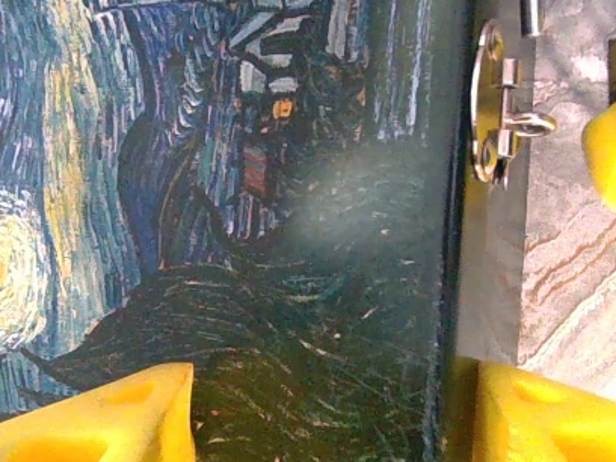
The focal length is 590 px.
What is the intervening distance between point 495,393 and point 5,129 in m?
0.090

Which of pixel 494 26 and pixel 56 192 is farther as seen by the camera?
pixel 56 192

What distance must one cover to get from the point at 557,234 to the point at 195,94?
0.103m

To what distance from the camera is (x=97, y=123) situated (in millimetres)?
92

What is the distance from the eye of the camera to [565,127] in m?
0.145

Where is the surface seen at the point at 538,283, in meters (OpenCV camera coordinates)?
(0.058, 0.013, 0.148)

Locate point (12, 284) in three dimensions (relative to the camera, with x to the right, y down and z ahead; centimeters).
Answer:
(-5.1, 0.9, 10.4)

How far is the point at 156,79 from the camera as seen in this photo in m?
0.085

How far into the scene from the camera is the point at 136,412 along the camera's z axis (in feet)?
0.257

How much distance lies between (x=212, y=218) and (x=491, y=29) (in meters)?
0.044

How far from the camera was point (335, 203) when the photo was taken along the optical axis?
0.241 ft

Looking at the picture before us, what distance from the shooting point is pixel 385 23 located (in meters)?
0.068

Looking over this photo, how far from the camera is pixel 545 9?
14.6cm

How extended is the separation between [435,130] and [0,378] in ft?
0.287

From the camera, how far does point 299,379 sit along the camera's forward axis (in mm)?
79

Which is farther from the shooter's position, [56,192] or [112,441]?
[56,192]

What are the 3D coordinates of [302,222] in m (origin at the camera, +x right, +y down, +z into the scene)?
(-0.001, -0.001, 0.076)

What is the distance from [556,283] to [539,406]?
0.253 ft

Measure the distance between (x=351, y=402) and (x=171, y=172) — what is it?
4.0 centimetres

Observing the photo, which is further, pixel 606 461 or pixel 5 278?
pixel 5 278

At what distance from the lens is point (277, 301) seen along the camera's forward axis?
7.9cm
